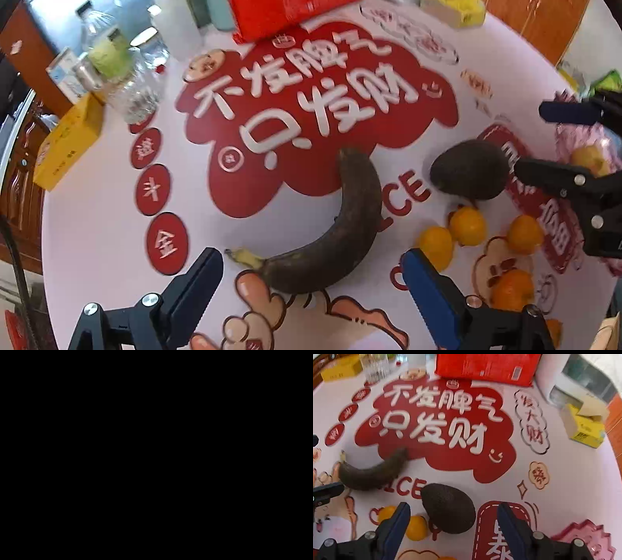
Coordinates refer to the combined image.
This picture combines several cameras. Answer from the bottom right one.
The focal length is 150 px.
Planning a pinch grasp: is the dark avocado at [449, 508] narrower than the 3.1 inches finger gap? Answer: Yes
